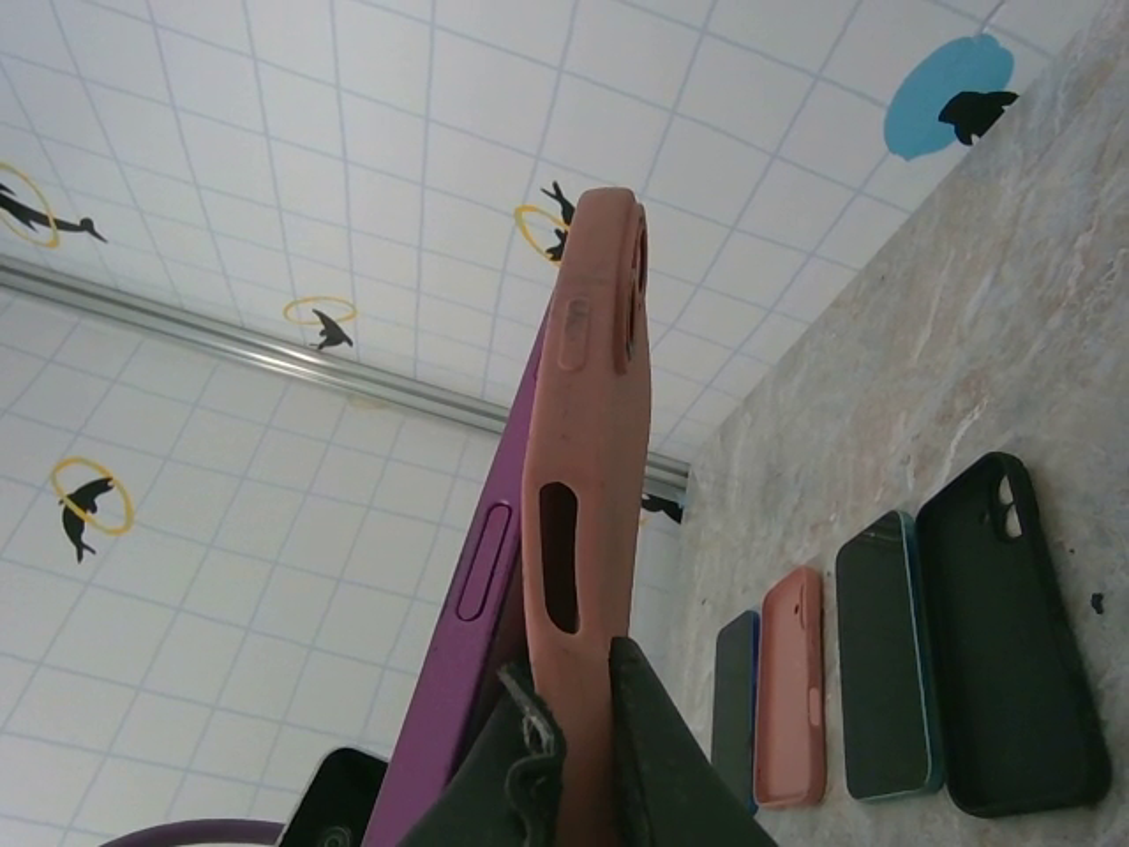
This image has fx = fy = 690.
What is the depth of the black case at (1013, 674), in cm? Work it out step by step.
True size ≈ 14.9 cm
Opposite edges: (982, 459), (1034, 810)
Apparent size = sqrt((1034 - 982)^2 + (810 - 459)^2) = 355 px
Depth = focal length * true size / apparent size = 690 * 14.9 / 355 = 29.0 cm
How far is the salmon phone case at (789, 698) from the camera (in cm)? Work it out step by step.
True size ≈ 14.9 cm
Opposite edges: (789, 574), (789, 805)
Apparent size = 805 - 574 = 231 px
Depth = focal length * true size / apparent size = 690 * 14.9 / 231 = 44.5 cm
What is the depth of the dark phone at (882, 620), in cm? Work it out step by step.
True size ≈ 14.6 cm
Opposite edges: (876, 522), (895, 797)
Apparent size = sqrt((895 - 876)^2 + (797 - 522)^2) = 276 px
Depth = focal length * true size / apparent size = 690 * 14.6 / 276 = 36.5 cm
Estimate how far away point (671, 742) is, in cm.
6.5
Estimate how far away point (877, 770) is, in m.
0.343
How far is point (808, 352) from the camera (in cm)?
61.2
